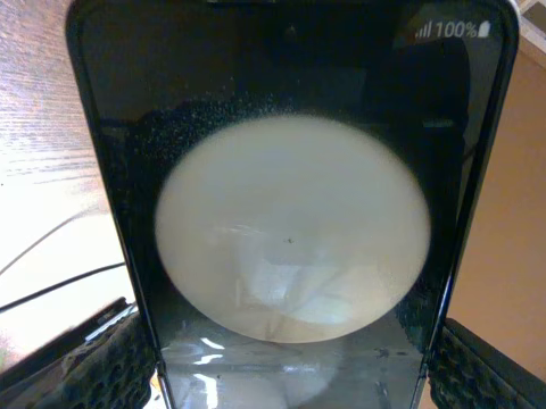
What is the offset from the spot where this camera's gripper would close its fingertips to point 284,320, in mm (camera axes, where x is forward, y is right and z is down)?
(-8, -3, -6)

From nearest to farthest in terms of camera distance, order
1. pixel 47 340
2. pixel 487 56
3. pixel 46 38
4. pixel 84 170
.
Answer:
1. pixel 487 56
2. pixel 46 38
3. pixel 84 170
4. pixel 47 340

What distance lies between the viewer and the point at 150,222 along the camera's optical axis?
0.078 meters

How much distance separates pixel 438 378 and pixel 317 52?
0.266 feet

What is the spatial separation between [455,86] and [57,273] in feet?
1.294

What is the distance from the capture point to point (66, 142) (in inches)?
9.57

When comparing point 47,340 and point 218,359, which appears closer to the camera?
point 218,359

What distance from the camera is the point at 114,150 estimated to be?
0.234ft

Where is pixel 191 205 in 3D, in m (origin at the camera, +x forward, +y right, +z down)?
(0.074, -0.016, 0.000)

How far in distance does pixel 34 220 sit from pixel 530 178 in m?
0.793

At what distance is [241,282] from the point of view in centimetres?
8.3

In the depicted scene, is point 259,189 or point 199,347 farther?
point 199,347

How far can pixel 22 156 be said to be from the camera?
222mm

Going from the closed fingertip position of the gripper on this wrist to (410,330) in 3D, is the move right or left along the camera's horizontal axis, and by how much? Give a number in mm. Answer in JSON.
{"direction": "right", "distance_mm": 27}

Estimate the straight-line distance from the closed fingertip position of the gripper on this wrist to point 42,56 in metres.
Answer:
0.182

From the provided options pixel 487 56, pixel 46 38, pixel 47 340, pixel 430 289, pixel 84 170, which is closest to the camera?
pixel 487 56

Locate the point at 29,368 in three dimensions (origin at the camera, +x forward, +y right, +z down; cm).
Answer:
(46.0, -29.1, 19.7)

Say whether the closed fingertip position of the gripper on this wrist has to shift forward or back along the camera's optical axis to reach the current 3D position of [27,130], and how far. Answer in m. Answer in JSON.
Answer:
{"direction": "forward", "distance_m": 0.117}

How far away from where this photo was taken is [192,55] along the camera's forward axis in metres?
0.062

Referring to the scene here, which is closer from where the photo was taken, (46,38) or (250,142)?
(250,142)

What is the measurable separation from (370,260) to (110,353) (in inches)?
2.18

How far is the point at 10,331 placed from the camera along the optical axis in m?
0.372

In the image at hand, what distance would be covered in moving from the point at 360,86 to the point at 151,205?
0.046m

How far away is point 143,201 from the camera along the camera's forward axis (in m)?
0.076

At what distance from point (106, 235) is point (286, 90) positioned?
377mm

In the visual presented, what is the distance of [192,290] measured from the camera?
0.279 feet

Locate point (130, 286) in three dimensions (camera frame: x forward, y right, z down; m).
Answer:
(0.608, -0.228, 0.132)
